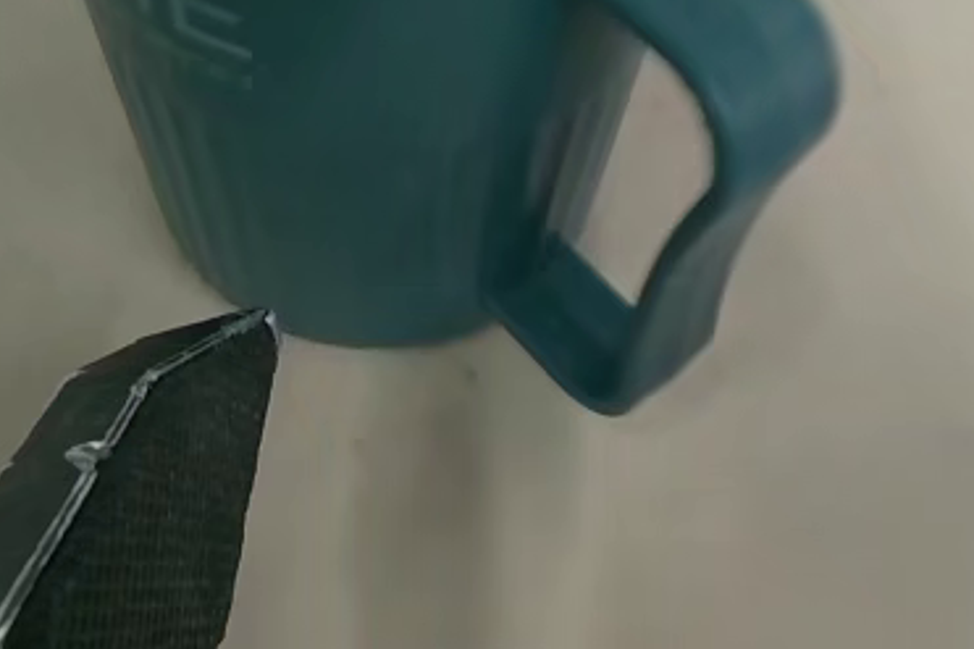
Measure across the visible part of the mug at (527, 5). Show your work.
Physical span ≈ 7.6 cm
Edges: (87, 5), (812, 5)
Span in the image = 812 - 87 = 725 px
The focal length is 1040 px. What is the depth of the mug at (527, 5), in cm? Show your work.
Distance = focal length · physical span / span in the image = 1040 · 7.6 / 725 = 10.9 cm
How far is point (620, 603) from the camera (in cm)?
13.8
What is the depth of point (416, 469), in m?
0.144
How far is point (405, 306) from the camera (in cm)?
14.2
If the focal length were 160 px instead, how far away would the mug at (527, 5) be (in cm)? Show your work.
Distance = focal length · physical span / span in the image = 160 · 7.6 / 725 = 1.7 cm
